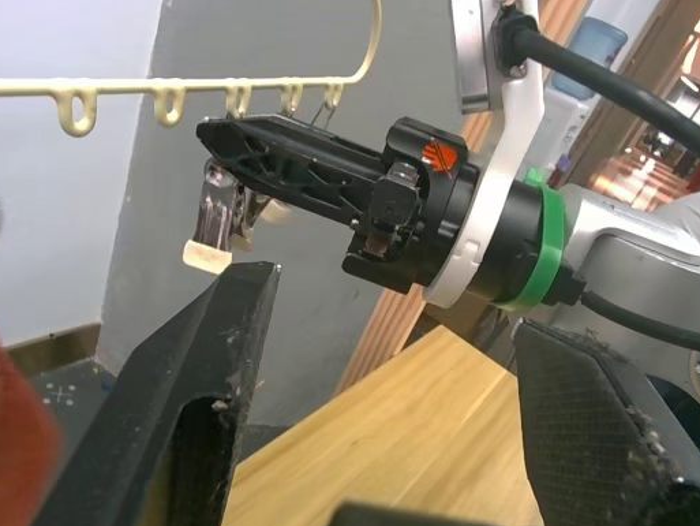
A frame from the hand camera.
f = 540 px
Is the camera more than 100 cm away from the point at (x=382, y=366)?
No.
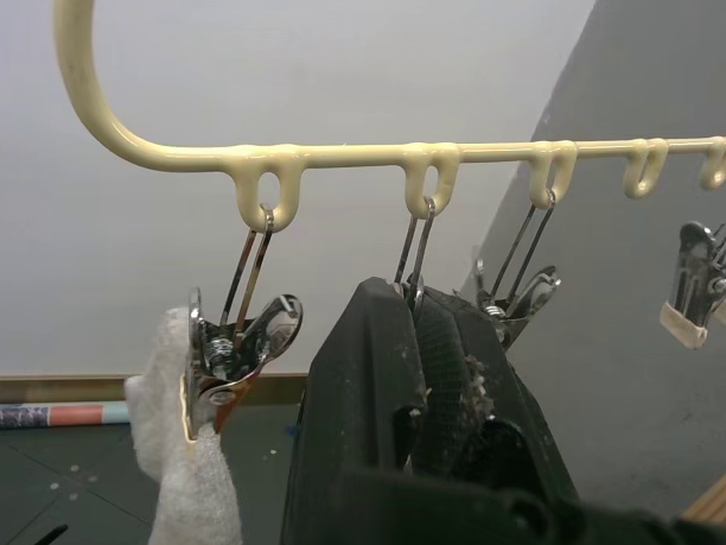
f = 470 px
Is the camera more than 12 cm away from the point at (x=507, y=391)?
No.
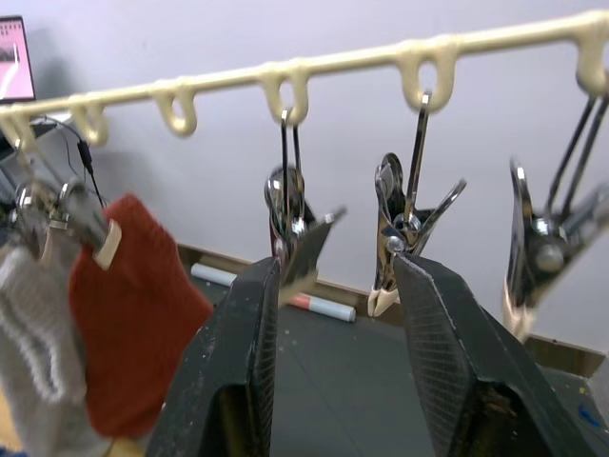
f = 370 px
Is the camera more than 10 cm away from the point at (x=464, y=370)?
No.
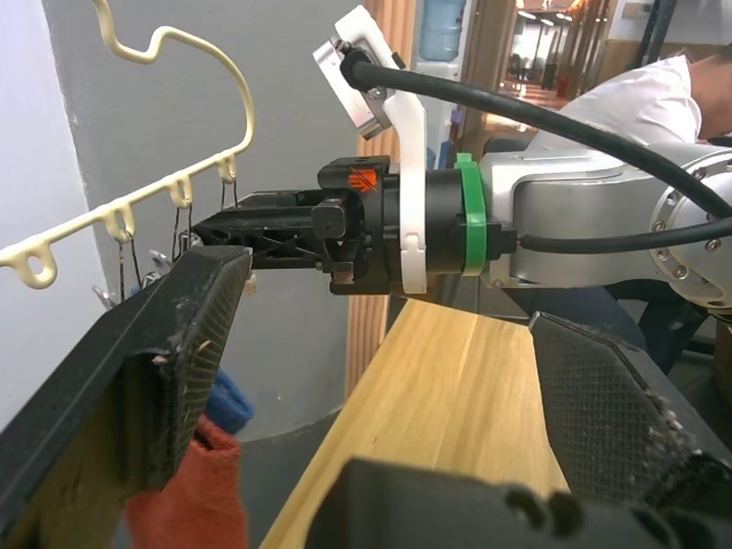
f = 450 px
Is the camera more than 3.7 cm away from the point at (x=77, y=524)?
Yes.
